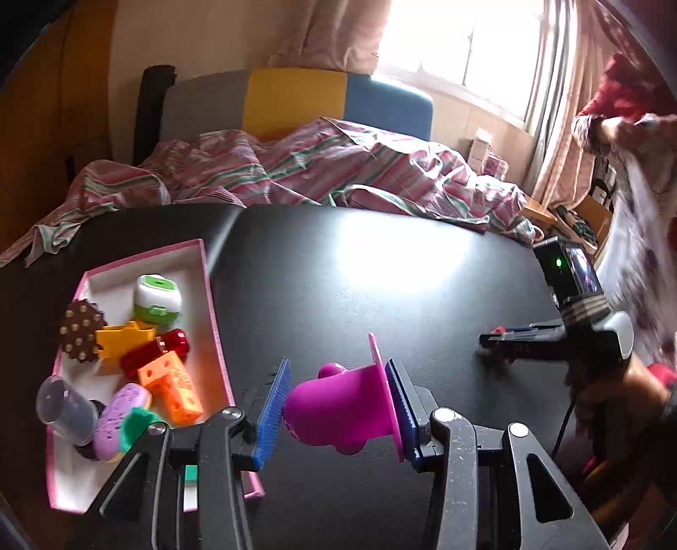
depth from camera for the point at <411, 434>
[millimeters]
70 mm or so.
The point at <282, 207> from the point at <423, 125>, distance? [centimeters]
That's roughly 79.5 cm.
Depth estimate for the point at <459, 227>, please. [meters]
Estimated at 0.540 m.
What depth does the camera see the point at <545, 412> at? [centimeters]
The depth is 21.5 cm.
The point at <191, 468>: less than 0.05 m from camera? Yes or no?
No.
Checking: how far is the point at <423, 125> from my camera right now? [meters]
Approximately 0.856 m.
